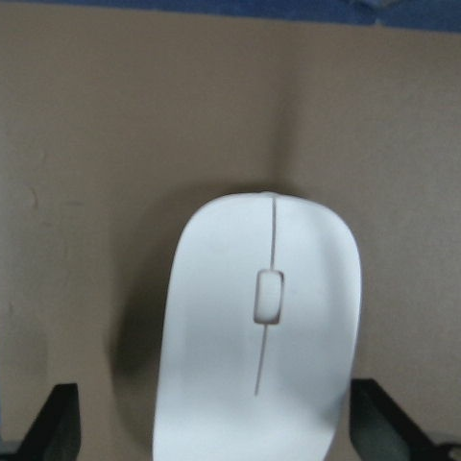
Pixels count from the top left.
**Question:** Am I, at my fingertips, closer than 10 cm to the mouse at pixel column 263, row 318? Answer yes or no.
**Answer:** yes

